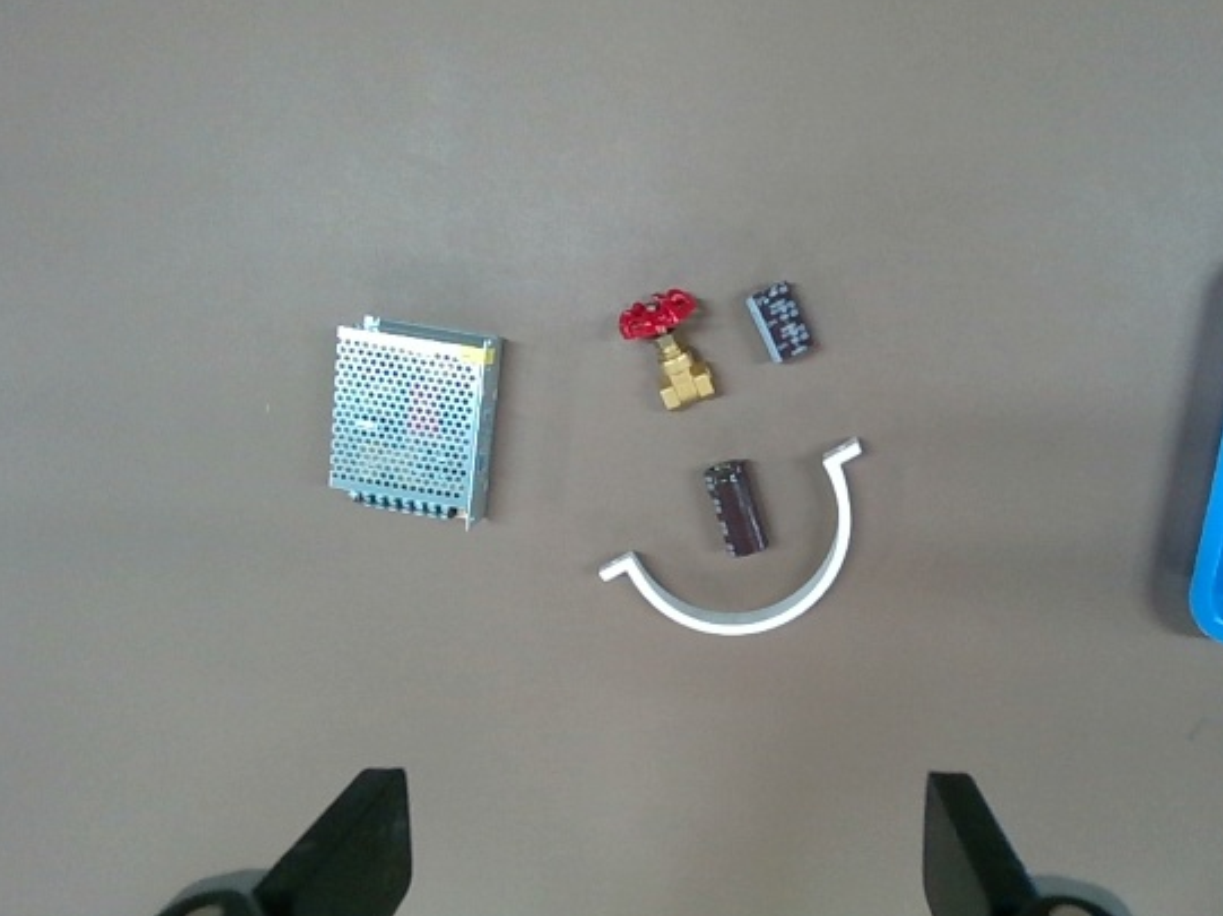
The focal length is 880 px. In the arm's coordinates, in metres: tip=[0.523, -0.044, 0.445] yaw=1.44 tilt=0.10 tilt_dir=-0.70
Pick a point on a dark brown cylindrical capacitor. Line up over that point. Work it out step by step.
Dark brown cylindrical capacitor: at (726, 480)
Where the gripper would land: (740, 472)
Offset right in the picture ≈ -0.009 m
Offset up in the picture ≈ -0.005 m
Picture right, in the arm's axes = (cos(yaw), sin(yaw)) = (cos(1.44), sin(1.44)) = (0.130, 0.991)
Picture up, in the arm's axes = (-sin(yaw), cos(yaw)) = (-0.991, 0.130)
Move = offset right * picture right + offset up * picture up = -0.009 * (0.130, 0.991) + (-0.005) * (-0.991, 0.130) = (0.004, -0.010) m
Target = tip + move = (0.523, -0.044) + (0.004, -0.010) = (0.527, -0.054) m
Length of the move = sqrt(0.004^2 + (-0.010)^2) = 0.011 m
Lined up before moving (within 0.02 m)? 0.011 < 0.02, so yes
